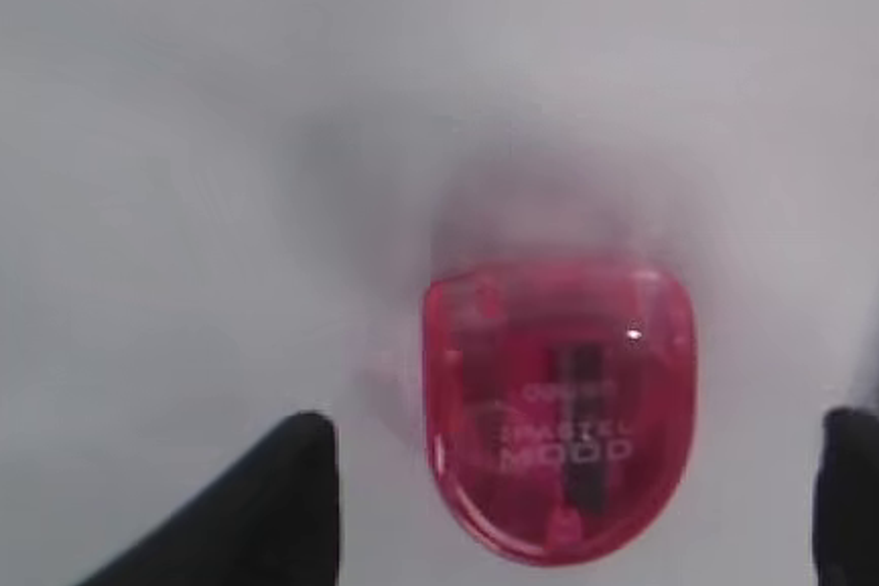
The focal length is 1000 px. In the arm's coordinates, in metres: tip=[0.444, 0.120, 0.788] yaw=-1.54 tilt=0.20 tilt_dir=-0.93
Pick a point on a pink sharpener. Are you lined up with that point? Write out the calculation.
Pink sharpener: at (561, 412)
Where the gripper would land: (564, 438)
Offset right in the picture: about -0.001 m
Offset up in the picture: about 0.004 m
Picture right, in the arm's axes = (cos(yaw), sin(yaw)) = (cos(-1.54), sin(-1.54)) = (0.031, -1.000)
Picture up, in the arm's axes = (-sin(yaw), cos(yaw)) = (1.000, 0.031)
Move = offset right * picture right + offset up * picture up = -0.001 * (0.031, -1.000) + 0.004 * (1.000, 0.031) = (0.004, 0.001) m
Goal = tip + move = (0.444, 0.120) + (0.004, 0.001) = (0.448, 0.121) m
Distance to move = sqrt(0.004^2 + 0.001^2) = 0.004 m
Lined up (within 0.02 m)? 0.004 < 0.02, so yes
